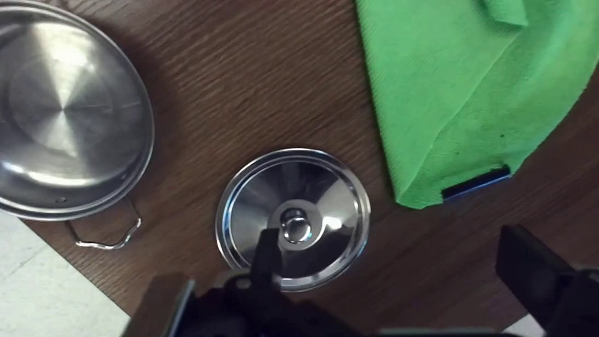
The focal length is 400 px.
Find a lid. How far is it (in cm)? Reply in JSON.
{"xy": [295, 193], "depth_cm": 24.4}
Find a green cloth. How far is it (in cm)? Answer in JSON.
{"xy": [483, 63], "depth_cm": 23.1}
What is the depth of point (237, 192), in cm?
23.9
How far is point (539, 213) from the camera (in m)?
0.283
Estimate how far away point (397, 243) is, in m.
0.272
